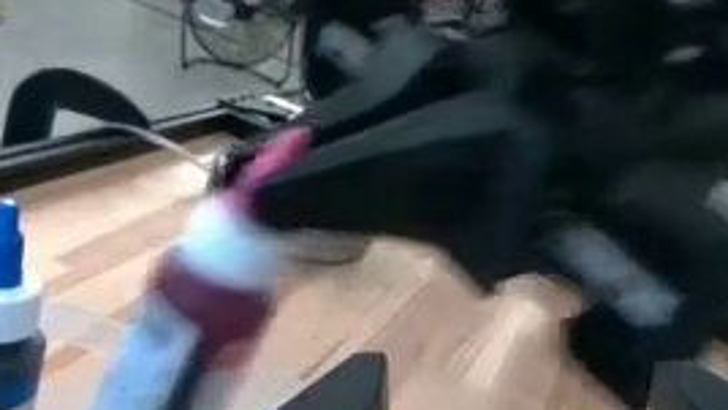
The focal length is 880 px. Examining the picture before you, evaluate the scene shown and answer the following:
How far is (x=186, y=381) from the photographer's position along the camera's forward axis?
0.24 meters

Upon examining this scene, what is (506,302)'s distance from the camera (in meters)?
0.66

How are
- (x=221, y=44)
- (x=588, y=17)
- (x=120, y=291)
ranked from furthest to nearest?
(x=221, y=44) > (x=120, y=291) > (x=588, y=17)

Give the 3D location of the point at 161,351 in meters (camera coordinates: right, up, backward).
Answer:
(-0.053, -0.039, -0.237)

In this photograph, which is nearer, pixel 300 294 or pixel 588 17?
pixel 588 17

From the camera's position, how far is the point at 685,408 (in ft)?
0.29

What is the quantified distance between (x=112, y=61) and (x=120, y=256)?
3775mm

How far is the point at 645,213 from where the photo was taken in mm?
229

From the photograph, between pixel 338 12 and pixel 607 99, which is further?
pixel 338 12

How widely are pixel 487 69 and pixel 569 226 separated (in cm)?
5.6

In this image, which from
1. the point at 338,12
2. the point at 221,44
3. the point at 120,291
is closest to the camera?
the point at 338,12

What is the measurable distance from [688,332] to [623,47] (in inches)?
3.33

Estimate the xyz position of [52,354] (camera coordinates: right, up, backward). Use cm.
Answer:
(-14.6, -7.1, -42.9)

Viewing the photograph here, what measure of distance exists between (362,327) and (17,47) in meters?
3.77

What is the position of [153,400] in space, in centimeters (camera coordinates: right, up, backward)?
(-5.6, -5.3, -24.3)

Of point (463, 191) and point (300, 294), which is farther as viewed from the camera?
point (300, 294)

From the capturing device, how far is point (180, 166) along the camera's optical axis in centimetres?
71.5

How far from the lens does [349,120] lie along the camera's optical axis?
26.2 centimetres

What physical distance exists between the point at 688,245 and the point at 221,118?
2.180ft

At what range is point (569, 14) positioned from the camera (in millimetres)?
253

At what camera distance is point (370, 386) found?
0.10 metres

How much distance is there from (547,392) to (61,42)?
3.96 m

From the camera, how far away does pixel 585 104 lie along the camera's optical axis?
254 mm
